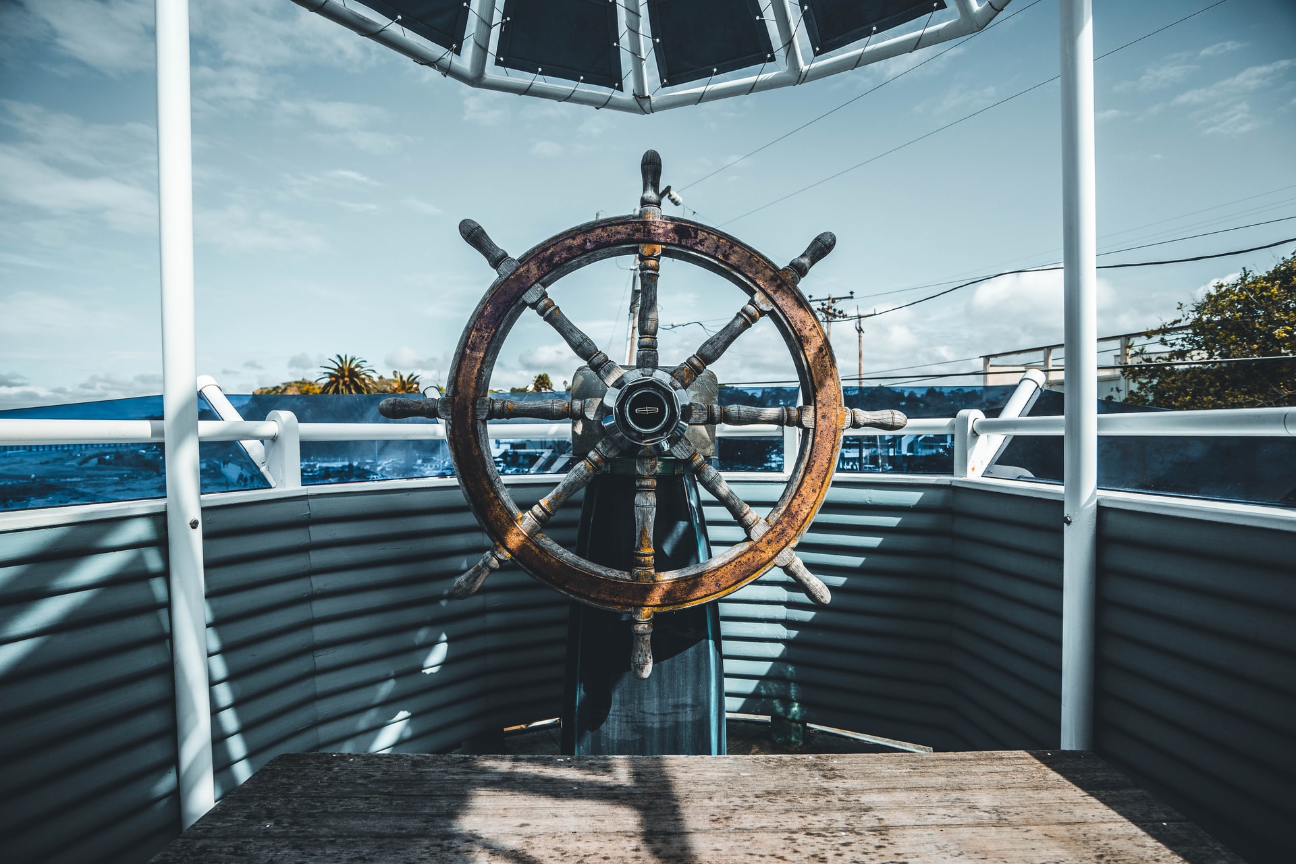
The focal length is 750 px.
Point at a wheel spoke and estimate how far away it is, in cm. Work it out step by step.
Pixel: (749, 520)
Edge pixels: (677, 445), (827, 604)
Span in pixels = √((827 − 677)² + (604 − 445)²) = 219 px
Actual span ≈ 44.9 cm
Distance from the camera = focal length × actual span / span in pixels = 750 × 44.9 / 219 = 153.8 cm
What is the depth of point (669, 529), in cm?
162.5
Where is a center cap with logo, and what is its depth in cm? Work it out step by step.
Pixel: (646, 410)
Edge pixels: (604, 395), (687, 424)
Span in pixels = √((687 − 604)² + (424 − 395)²) = 88 px
Actual span ≈ 17.1 cm
Distance from the camera = focal length × actual span / span in pixels = 750 × 17.1 / 88 = 145.7 cm
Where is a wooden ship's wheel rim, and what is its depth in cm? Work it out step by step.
Pixel: (800, 472)
Edge pixels: (512, 557), (780, 270)
Span in pixels = √((780 − 512)² + (557 − 270)²) = 393 px
Actual span ≈ 78.3 cm
Distance from the camera = focal length × actual span / span in pixels = 750 × 78.3 / 393 = 149.4 cm
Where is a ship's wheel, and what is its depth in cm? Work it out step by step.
Pixel: (642, 415)
Edge pixels: (467, 221), (821, 601)
Span in pixels = √((821 − 467)² + (601 − 221)²) = 519 px
Actual span ≈ 103.9 cm
Distance from the camera = focal length × actual span / span in pixels = 750 × 103.9 / 519 = 150.1 cm
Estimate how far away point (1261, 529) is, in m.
1.295
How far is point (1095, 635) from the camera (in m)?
1.614
